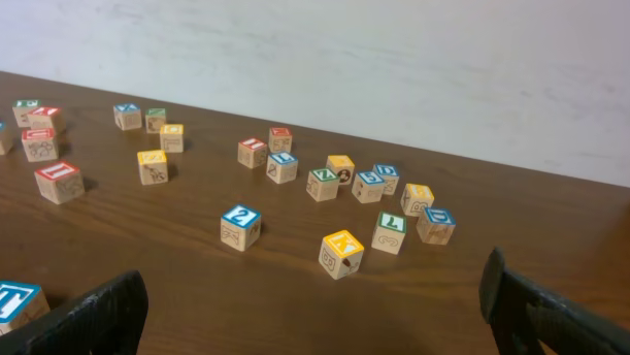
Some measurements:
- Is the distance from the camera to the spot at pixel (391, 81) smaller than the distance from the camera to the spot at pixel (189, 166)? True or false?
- False
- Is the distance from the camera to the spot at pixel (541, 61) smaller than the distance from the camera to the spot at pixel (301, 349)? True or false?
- False
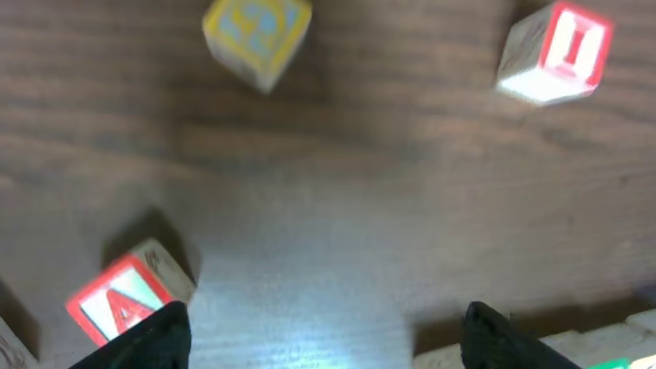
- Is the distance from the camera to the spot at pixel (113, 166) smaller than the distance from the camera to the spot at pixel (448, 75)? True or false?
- True
